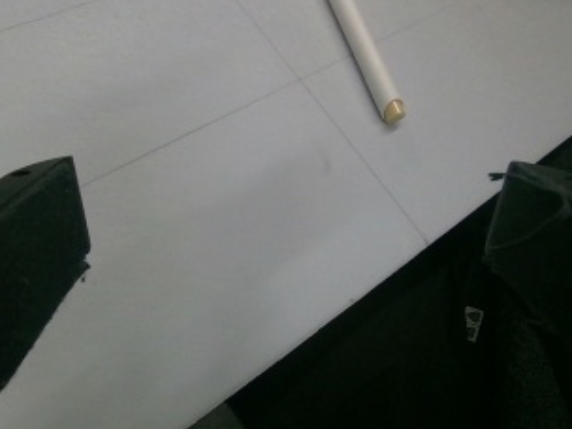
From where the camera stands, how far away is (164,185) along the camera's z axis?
17.8cm

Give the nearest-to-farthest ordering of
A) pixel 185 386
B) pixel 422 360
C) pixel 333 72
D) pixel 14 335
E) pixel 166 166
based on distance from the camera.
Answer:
pixel 14 335 < pixel 185 386 < pixel 166 166 < pixel 422 360 < pixel 333 72

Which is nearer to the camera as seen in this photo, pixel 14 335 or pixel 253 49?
pixel 14 335

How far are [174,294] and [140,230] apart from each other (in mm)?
31

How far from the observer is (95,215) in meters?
0.17

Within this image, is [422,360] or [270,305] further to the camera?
[422,360]

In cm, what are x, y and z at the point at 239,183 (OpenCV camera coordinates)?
(-2.2, -1.4, 18.8)

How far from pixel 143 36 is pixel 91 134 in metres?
0.06

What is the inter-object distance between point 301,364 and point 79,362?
9.0cm

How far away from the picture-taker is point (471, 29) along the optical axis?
26.2 centimetres

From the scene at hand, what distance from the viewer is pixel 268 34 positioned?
0.22 meters

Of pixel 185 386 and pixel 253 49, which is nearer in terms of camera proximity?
pixel 185 386

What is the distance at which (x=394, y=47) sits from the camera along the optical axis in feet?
0.79

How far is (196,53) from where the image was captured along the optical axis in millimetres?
207

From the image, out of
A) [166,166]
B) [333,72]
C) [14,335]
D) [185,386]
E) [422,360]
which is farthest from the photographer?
[333,72]

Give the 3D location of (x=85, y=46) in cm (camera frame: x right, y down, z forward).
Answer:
(-9.9, -8.4, 19.3)

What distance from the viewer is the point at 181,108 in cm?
19.4

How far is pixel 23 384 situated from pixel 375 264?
0.15 meters

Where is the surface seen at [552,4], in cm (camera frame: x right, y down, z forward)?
(18.3, -14.5, 29.0)

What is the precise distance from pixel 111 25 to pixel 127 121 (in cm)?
5.8

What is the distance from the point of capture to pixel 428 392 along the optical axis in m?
0.20

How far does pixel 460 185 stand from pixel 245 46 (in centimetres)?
13.5

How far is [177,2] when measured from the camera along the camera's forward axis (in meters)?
0.22
